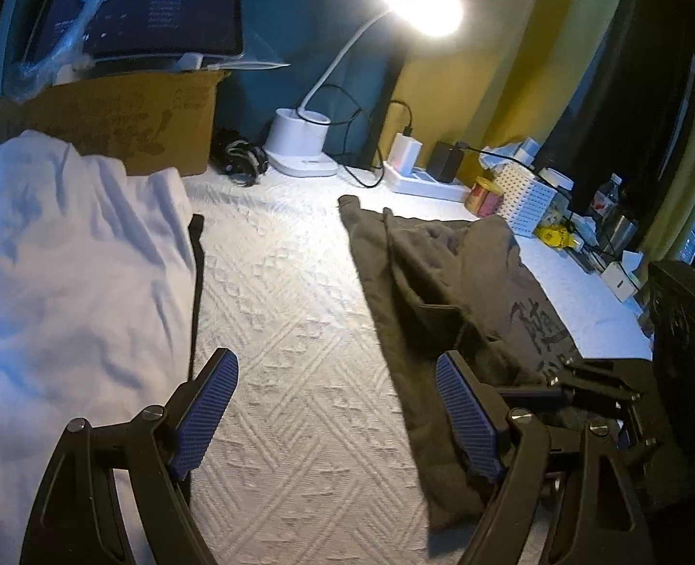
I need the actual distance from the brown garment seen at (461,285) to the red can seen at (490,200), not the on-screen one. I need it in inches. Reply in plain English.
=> About 11.1 inches.
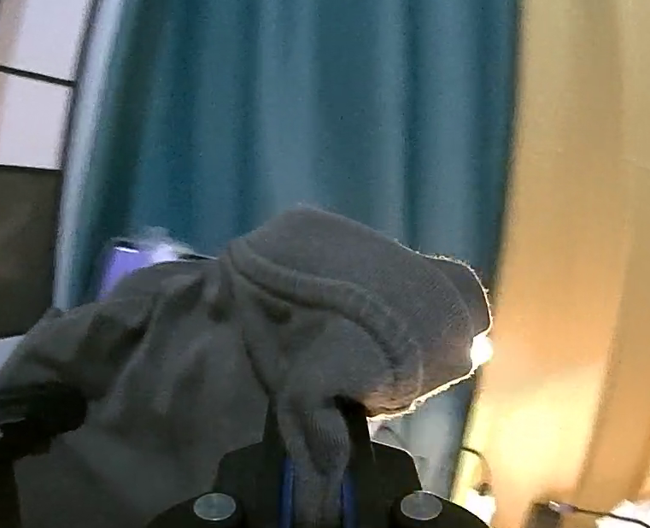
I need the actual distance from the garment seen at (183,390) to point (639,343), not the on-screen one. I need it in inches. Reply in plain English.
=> About 22.2 inches.
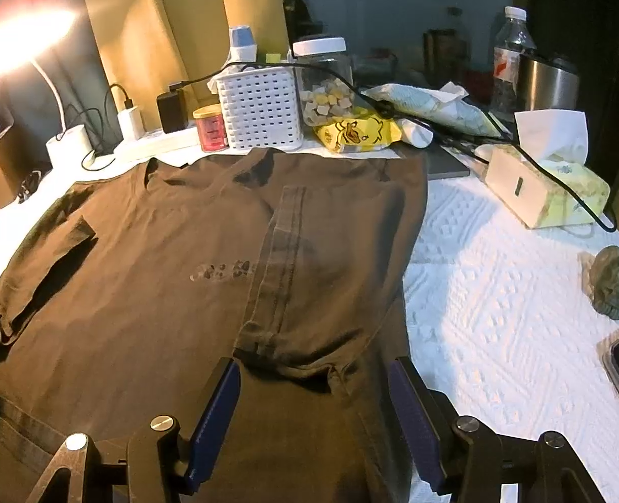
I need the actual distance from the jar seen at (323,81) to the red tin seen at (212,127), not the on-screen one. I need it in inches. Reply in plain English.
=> About 6.5 inches.
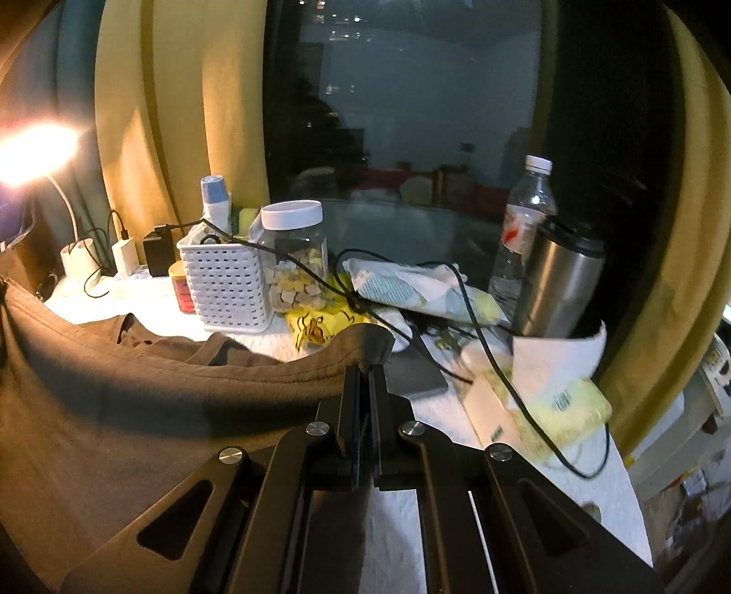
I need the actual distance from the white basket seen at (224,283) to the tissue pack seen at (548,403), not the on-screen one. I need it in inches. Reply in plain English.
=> About 12.9 inches.
